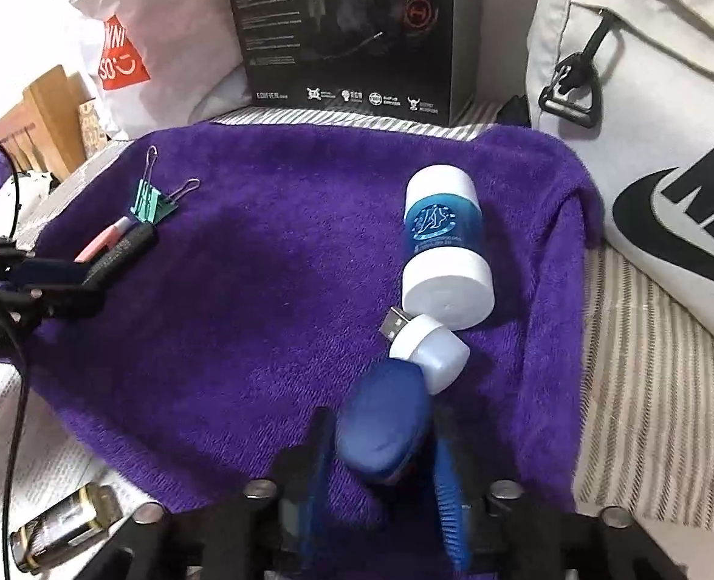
* **closer to viewer the spot at [476, 402] vs the spot at [544, 498]:** spot at [544, 498]
* **closer to viewer the spot at [617, 369] vs the spot at [386, 525]:** spot at [386, 525]
* **depth to the spot at [125, 430] (inches):** 5.4
* **the spot at [219, 391] z distance from camera (inches):** 5.8
* **the spot at [445, 247] range from camera (inches):** 5.3
